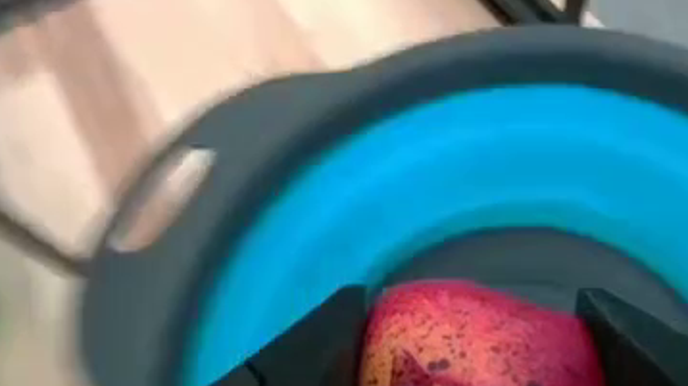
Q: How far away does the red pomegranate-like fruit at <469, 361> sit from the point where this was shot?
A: 7.6 cm
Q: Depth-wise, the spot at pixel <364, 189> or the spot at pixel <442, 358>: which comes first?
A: the spot at pixel <442, 358>
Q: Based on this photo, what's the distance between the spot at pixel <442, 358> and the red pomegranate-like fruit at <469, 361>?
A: 0.3 cm
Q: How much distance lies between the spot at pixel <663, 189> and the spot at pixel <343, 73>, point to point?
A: 10.2 cm
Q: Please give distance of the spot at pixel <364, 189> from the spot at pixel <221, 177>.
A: 4.3 cm
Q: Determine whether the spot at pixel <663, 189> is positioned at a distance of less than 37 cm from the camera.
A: yes
